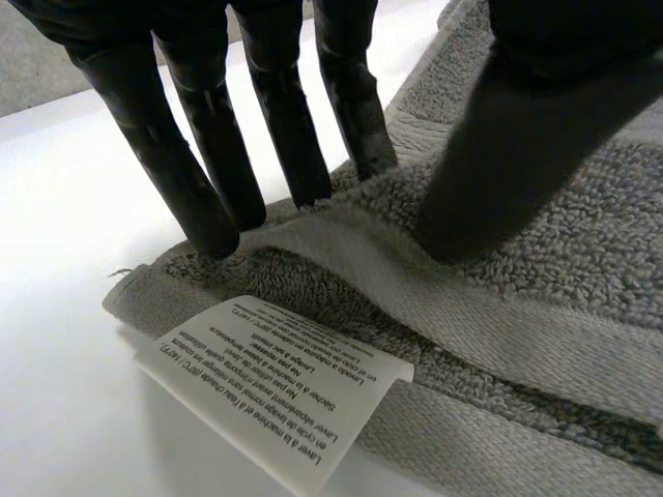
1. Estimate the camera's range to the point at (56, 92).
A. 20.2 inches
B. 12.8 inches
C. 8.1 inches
A
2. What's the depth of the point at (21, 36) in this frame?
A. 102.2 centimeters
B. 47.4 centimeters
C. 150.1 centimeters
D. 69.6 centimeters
B
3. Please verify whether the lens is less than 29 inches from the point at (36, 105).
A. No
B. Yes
B
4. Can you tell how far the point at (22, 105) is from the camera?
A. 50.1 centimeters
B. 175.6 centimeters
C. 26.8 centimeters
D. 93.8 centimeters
A
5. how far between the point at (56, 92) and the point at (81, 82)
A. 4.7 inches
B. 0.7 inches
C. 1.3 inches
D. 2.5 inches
C
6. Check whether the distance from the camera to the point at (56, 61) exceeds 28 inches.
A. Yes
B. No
B
